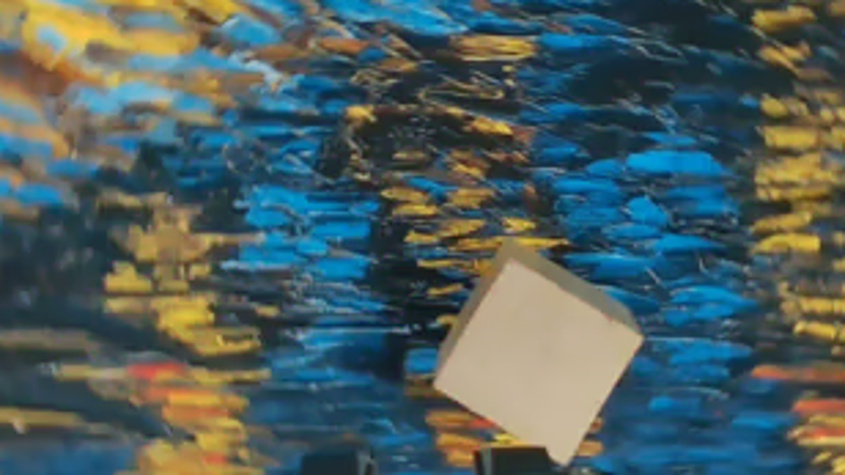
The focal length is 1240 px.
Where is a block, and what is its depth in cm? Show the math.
Position in the image: (544, 341)
Edges: (464, 307), (607, 393)
Apparent size = sqrt((607 - 464)^2 + (393 - 307)^2) = 167 px
True size: about 6.2 cm
Depth = focal length * true size / apparent size = 1240 * 6.2 / 167 = 46.0 cm
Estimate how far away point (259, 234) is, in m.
0.526
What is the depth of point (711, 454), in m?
0.514
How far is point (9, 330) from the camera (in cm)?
53.9
